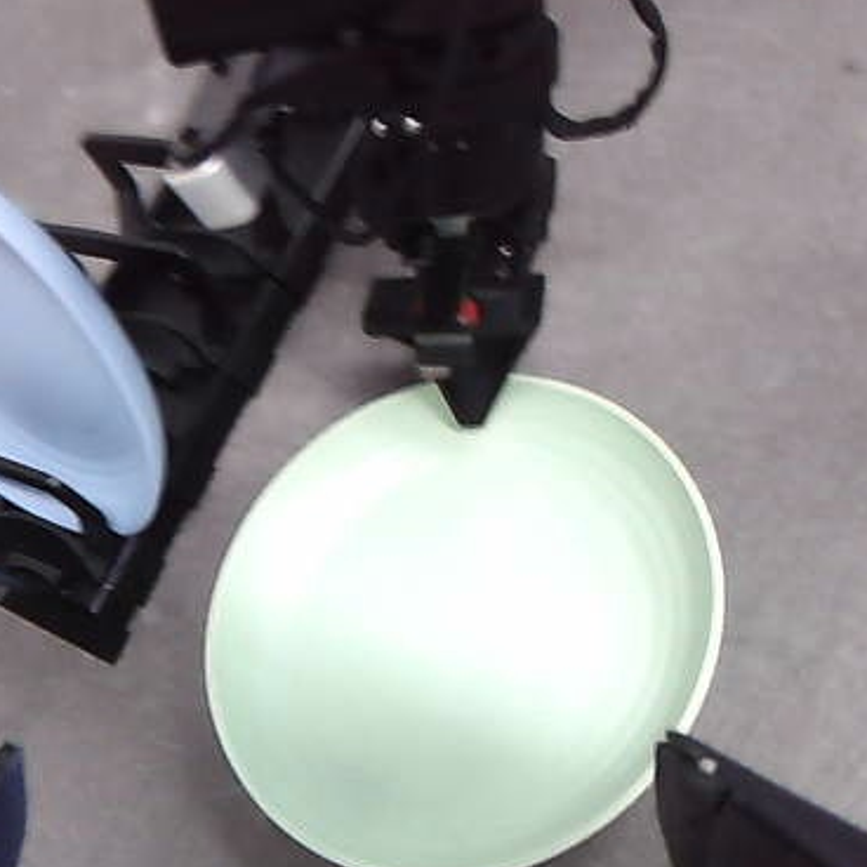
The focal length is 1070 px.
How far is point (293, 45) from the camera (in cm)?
32.4
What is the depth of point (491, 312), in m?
0.396
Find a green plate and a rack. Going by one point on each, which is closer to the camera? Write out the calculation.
Green plate: at (470, 639), depth ≈ 41.5 cm
Rack: at (43, 547), depth ≈ 49.9 cm
Comparison: 41.5 < 49.9
Closer to the camera: green plate
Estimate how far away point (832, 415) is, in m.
0.391
